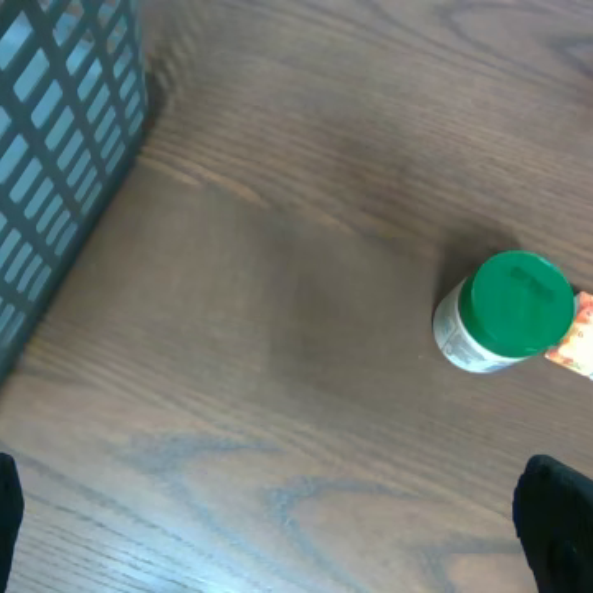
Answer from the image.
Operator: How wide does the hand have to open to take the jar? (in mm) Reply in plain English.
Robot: Approximately 63 millimetres.
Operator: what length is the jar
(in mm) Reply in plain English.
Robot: 94 millimetres or so.
